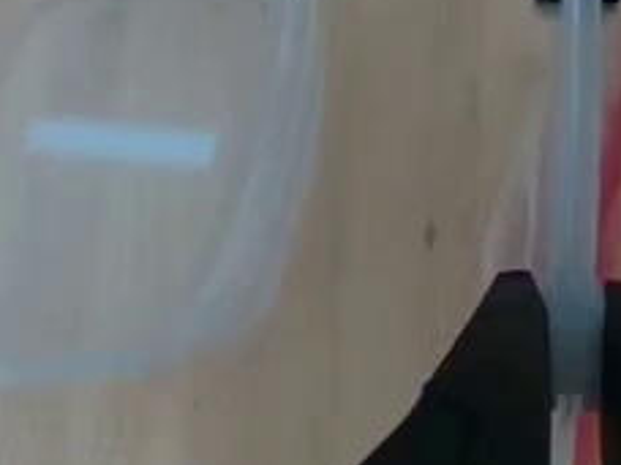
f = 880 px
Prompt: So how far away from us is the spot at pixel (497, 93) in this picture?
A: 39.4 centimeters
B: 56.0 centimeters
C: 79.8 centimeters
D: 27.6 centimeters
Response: D

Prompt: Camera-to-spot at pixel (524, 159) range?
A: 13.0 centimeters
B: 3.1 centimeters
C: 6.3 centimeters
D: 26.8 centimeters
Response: D

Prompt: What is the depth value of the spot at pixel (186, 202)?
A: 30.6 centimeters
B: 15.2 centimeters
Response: A

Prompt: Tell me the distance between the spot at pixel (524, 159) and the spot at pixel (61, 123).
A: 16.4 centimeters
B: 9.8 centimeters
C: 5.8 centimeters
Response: A

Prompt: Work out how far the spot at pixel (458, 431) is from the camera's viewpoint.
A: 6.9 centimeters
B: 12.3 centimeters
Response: A

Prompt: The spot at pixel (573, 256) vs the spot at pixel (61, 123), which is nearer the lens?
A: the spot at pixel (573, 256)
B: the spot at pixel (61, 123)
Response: A

